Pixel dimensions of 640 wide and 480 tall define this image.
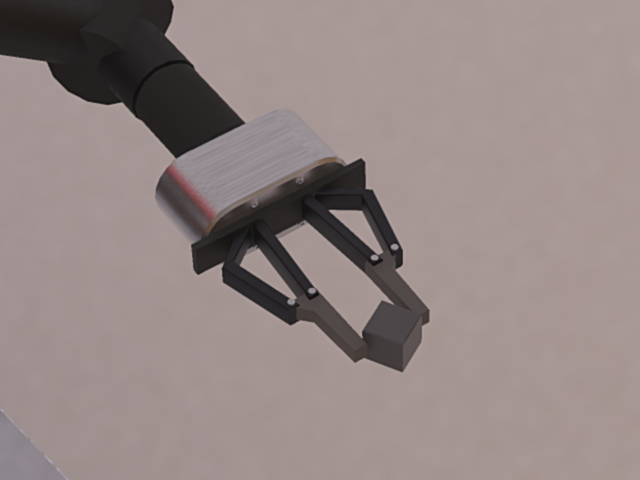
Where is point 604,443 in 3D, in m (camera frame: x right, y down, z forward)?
(0.294, 0.211, 2.304)

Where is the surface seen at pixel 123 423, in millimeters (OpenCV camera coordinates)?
(-206, 193, 2339)

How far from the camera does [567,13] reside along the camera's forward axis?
2.756 meters

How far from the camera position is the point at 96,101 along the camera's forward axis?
4.938ft

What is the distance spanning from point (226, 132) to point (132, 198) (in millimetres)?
1164

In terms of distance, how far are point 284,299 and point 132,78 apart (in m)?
0.210

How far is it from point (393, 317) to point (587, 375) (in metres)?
1.084

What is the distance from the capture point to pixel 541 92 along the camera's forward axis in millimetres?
2662

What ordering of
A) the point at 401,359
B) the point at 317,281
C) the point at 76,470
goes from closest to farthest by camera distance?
the point at 401,359, the point at 76,470, the point at 317,281

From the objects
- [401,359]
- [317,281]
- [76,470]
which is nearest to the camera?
[401,359]

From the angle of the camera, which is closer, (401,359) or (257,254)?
(401,359)

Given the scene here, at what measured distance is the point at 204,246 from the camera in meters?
1.358

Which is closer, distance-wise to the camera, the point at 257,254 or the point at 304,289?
the point at 304,289

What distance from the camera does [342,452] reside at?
230.5cm

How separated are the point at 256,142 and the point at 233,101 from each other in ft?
4.183

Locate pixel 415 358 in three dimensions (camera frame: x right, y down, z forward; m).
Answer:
(0.102, 0.127, 2.388)

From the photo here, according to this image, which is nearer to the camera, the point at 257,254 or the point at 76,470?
the point at 76,470

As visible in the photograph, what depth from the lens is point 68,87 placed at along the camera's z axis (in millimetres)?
1503

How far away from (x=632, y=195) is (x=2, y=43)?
4.083ft

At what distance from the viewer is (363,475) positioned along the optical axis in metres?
2.285

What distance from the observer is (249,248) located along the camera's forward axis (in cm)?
138.6

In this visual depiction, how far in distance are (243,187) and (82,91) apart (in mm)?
186

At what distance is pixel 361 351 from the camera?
1.312 m
